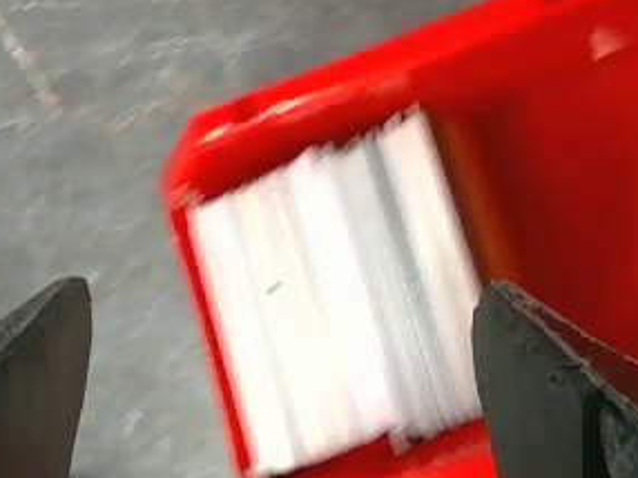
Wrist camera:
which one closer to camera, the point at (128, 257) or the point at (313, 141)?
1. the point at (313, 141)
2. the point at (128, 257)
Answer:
1
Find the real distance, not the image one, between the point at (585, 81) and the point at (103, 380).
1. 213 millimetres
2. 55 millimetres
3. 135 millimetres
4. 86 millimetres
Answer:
1
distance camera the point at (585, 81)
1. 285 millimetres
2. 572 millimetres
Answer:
1
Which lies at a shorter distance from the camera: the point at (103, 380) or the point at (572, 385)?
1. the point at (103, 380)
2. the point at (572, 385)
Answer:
2
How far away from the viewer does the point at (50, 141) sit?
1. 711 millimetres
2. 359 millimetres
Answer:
2
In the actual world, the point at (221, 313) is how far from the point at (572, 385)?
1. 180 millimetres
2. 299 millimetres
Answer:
1
